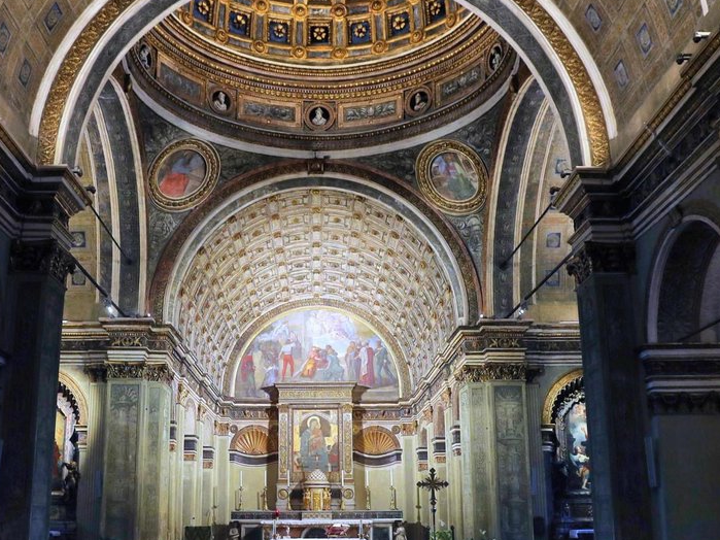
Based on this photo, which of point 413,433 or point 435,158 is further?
point 413,433

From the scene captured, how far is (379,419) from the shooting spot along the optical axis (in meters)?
37.5

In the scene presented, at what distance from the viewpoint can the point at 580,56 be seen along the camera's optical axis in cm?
1424

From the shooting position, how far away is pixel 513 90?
20620 mm

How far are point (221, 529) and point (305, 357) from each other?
9043 millimetres

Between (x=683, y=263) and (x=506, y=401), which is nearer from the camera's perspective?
(x=683, y=263)

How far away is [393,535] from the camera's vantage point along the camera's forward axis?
106 feet

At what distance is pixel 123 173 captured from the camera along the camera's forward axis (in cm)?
2181

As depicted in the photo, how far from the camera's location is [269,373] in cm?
3759

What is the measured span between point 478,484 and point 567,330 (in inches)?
174

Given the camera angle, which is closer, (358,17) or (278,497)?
(358,17)

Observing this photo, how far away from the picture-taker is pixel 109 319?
22300mm

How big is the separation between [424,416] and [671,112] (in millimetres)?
22211

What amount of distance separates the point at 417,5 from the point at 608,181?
10.3 meters

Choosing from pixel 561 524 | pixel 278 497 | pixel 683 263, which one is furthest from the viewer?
pixel 278 497

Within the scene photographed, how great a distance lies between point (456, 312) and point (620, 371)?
37.7ft

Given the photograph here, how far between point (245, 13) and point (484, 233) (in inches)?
317

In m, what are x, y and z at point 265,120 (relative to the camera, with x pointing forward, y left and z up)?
(23.56, 2.44, 3.85)

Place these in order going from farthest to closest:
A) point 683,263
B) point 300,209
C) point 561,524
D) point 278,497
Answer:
point 278,497, point 300,209, point 561,524, point 683,263

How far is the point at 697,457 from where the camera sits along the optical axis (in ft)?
41.0

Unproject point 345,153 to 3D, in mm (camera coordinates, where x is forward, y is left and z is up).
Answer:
(23926, 386, 3034)

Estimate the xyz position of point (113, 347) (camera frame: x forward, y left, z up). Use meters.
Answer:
(22.29, 6.07, -1.92)

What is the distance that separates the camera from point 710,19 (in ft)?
35.2
